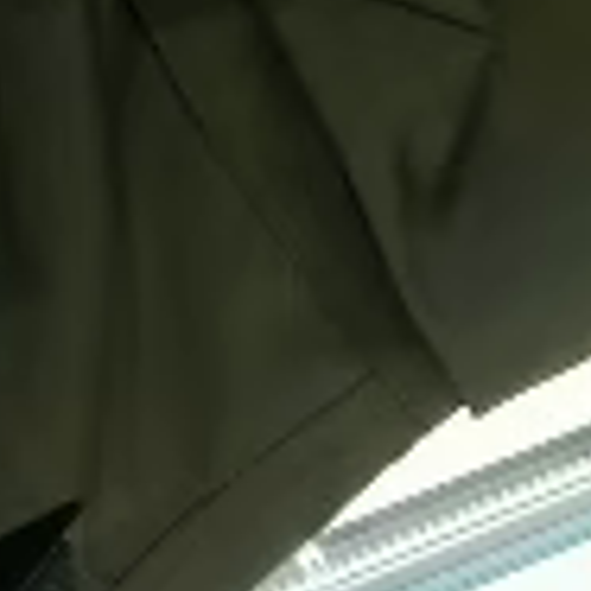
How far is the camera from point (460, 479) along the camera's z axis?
35.3 cm

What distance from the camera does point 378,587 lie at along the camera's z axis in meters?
0.353

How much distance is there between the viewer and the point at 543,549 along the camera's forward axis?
36.3 centimetres

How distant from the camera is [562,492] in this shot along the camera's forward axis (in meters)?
0.362

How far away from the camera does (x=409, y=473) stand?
0.349 metres

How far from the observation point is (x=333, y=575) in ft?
1.145

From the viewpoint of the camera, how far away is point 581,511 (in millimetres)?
364

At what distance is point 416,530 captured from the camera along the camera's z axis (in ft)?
1.157
